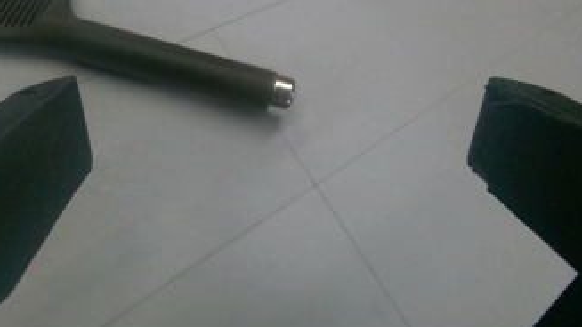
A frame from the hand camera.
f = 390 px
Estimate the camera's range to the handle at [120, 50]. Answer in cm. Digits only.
16.6
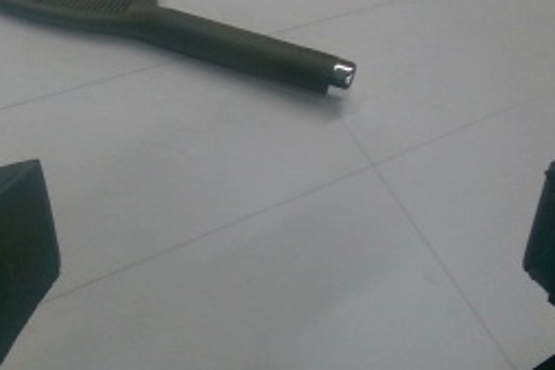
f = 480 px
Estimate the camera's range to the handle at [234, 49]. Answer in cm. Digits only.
22.9
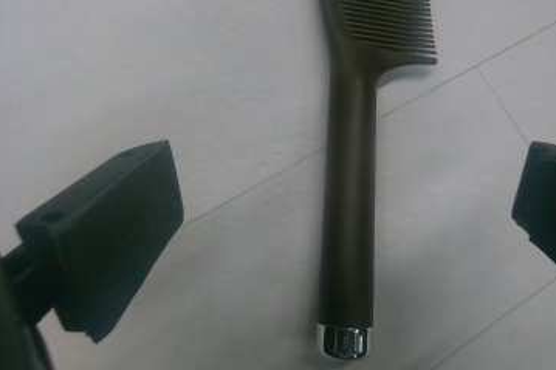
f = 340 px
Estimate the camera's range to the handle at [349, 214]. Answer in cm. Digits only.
12.3
